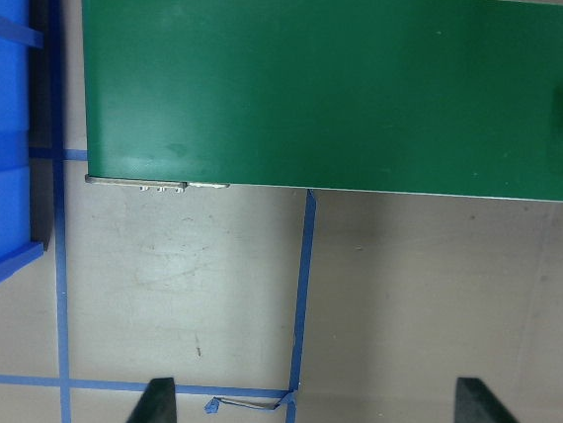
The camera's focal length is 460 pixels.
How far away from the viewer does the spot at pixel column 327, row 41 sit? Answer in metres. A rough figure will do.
0.35 m
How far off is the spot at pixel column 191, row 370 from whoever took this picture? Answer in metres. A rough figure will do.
0.48 m
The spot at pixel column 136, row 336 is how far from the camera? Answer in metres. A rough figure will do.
0.47 m
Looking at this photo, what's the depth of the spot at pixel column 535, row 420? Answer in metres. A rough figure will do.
0.50 m
